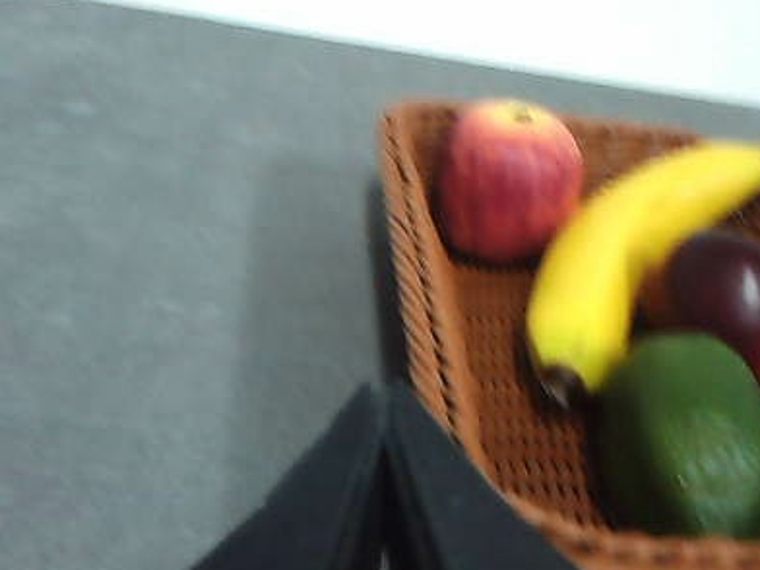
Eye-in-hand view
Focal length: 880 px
Prompt: distance gripper fingertips→the red apple at [510, 177]?
Response: 0.282 m.

Prompt: I'd like the distance from the camera to the yellow curved banana at [642, 247].
Response: 0.390 m.

Prompt: Is the dark maroon round fruit at [745, 301] inside 0.38 m of the manipulator's finger tips?
Response: Yes.

Prompt: To get my fingers lined up with the yellow curved banana at [642, 247], which way and how far do I move sideways?
Response: Right by 0.113 m.

